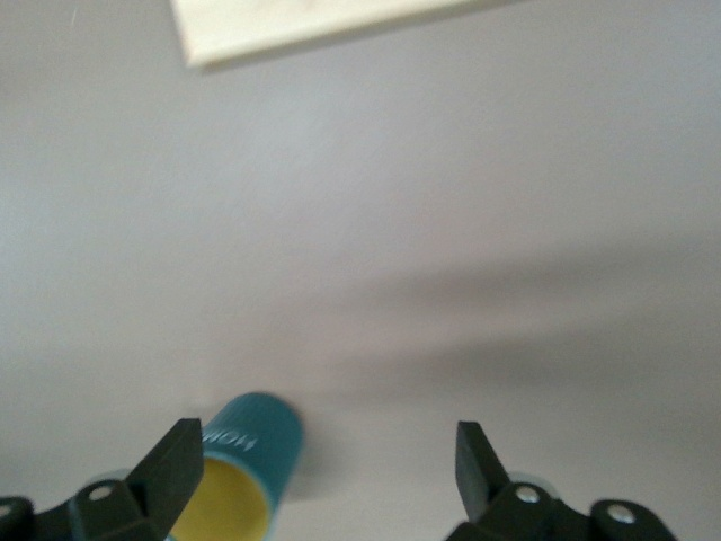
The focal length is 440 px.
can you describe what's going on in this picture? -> a black two-fingered gripper is open over a plain pale grey surface. near the left finger there's a teal cylinder with white lettering and a yellow end or inside, and part of a pale, straight-edged object shows at the top. soft shadows fall across the surface.
I wonder if the spot at pixel <208, 365> is further away from the camera than the cup at pixel <242, 472>. -> yes
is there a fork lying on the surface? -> no, there's no fork in view.
I want the one farther from the camera, the spot at pixel <508, 521> or the spot at pixel <356, 207>. -> the spot at pixel <356, 207>
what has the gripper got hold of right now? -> it doesn't seem to be holding anything, since its fingers are wide open with nothing gripped between them.
